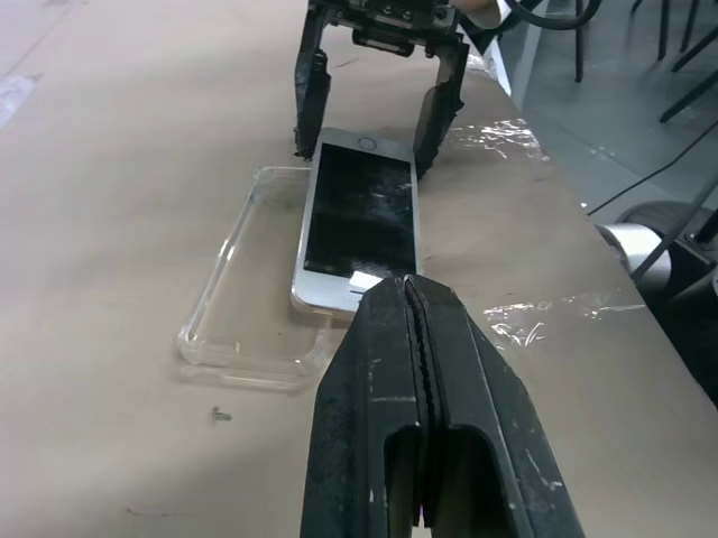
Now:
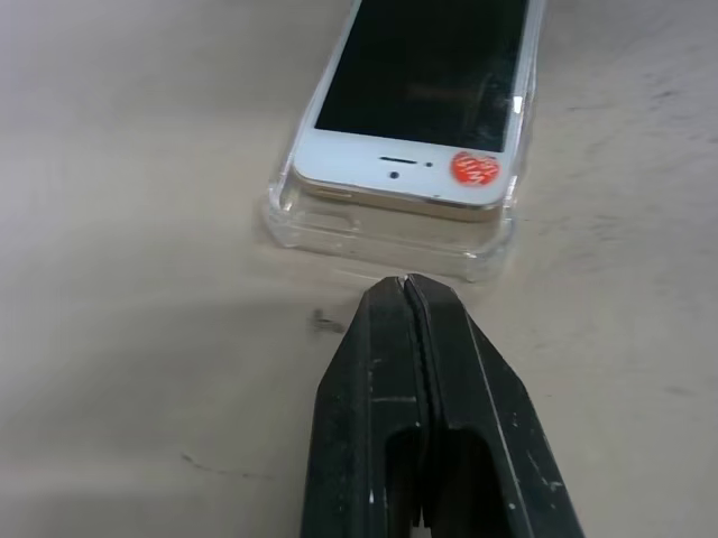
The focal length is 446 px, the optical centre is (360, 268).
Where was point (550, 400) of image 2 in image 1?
hidden
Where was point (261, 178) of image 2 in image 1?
[174, 323]
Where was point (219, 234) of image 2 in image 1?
[148, 361]
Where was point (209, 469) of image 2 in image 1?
[141, 513]
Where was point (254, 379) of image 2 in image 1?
[171, 453]
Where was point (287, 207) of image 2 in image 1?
[194, 339]
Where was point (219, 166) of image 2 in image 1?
[148, 314]
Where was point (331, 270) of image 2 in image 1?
[223, 378]
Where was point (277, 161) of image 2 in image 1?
[188, 308]
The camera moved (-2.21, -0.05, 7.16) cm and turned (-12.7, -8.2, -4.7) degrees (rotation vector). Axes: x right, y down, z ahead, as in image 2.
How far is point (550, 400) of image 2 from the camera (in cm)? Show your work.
Match in image 1: hidden, so can't triangulate
Depth by eye ~ 8.6 cm
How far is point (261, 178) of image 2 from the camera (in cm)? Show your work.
Match in image 1: (174, 323)
Lens distortion: small
With the camera's turn undone = (174, 323) rotated by (12.7, 8.2, 4.7) degrees = (246, 211)
Disparity in y = 211 - 178 = 33 px
Pixels from centre = 211 - 268 = -57 px
Depth = (focal length * move down - pixels from centre * move ahead) / disparity = (446 * (-0.05) - (-57) * 7.16) / 33 = (-22.3 - (-408.12)) / 33 = 385.82 / 33 = 11.7 cm
